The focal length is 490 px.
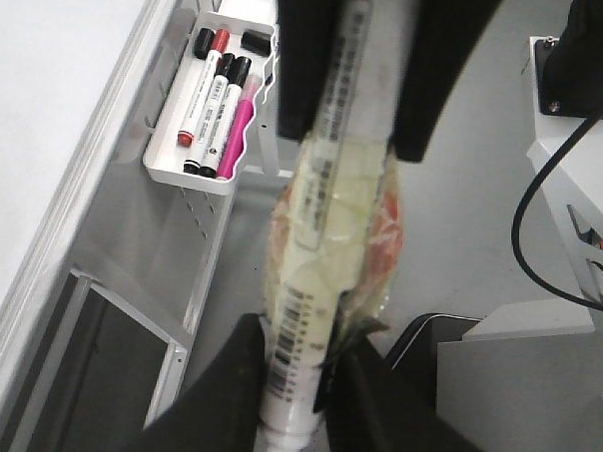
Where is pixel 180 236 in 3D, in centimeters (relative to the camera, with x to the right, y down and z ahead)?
(-13.9, 1.3, 56.6)

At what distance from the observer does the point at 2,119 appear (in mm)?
248

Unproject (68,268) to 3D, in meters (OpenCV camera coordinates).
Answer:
(-0.127, 0.023, 0.270)

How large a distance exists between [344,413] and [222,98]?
1.388ft

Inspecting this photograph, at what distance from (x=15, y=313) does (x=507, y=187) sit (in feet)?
3.839

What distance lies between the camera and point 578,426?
0.514m

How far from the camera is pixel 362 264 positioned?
9.1 centimetres

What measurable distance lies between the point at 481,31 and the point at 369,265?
4.4 cm

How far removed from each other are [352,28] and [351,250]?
1.46 inches

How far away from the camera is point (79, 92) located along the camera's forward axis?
0.922 ft

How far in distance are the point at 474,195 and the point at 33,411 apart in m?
1.071

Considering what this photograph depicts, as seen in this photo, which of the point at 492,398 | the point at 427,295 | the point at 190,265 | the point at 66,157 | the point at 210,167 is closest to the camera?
the point at 66,157

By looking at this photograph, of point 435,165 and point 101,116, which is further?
point 435,165

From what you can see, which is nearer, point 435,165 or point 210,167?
point 210,167

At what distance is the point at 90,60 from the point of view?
11.35 inches

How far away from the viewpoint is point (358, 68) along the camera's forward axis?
0.079 meters

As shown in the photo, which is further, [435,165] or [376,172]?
[435,165]

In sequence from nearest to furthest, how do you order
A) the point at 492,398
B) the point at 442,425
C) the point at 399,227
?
the point at 442,425, the point at 399,227, the point at 492,398

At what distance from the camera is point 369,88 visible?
0.080 meters

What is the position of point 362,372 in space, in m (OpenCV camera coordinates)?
(0.011, 0.026, 0.090)

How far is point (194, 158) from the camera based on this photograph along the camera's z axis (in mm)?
451

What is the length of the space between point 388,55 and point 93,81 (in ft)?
0.845

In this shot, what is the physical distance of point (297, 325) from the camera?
0.092 m
